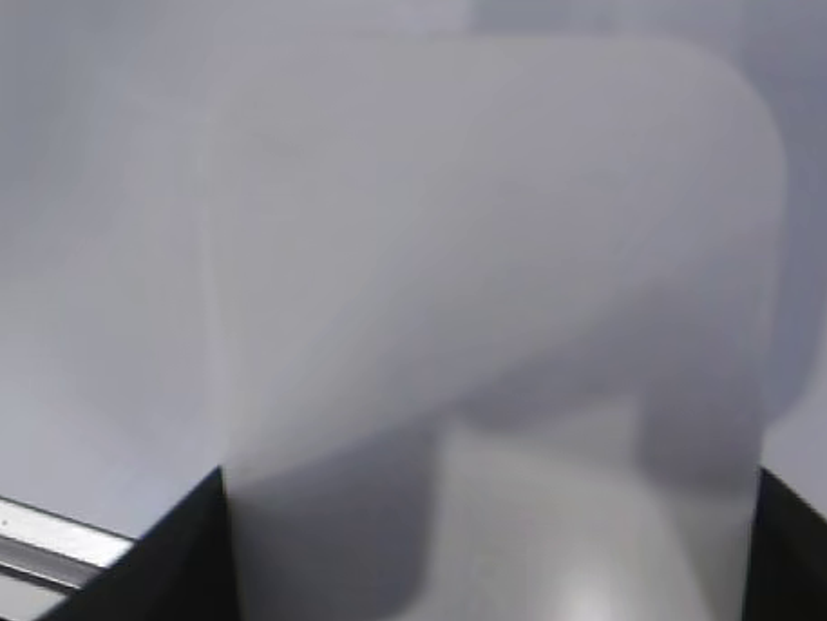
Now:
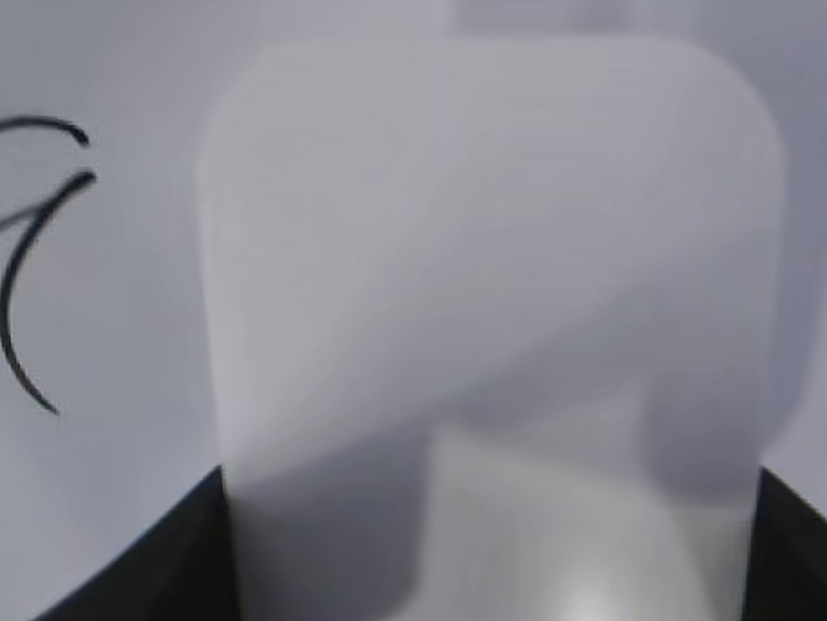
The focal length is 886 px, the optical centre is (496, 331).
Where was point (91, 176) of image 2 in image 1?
out of view
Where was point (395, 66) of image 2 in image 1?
out of view
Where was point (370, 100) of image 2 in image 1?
out of view
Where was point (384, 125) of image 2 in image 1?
out of view
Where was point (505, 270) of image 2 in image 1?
out of view
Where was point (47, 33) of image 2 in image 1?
out of view
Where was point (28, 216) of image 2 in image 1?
out of view
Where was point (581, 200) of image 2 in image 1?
out of view
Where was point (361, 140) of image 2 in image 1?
out of view
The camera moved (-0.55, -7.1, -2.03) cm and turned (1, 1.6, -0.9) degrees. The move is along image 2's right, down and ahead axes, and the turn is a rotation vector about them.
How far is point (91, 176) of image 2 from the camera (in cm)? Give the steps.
Same point in image 1: out of view, so can't triangulate
Depth ~ 17.3 cm
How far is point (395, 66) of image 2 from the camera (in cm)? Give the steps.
Same point in image 1: out of view, so can't triangulate
Depth ~ 8.9 cm
